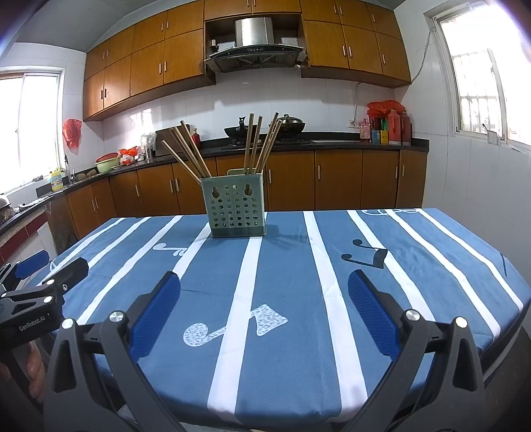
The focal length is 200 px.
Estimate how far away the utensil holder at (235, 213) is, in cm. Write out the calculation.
True size ≈ 13.0 cm
Opposite edges: (205, 205), (264, 201)
Apparent size = √((264 - 205)² + (205 - 201)²) = 59 px
Distance = focal length · true size / apparent size = 200 · 13.0 / 59 = 44.1 cm
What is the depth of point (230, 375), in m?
0.166
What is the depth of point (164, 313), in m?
0.088
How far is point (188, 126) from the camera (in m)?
1.884
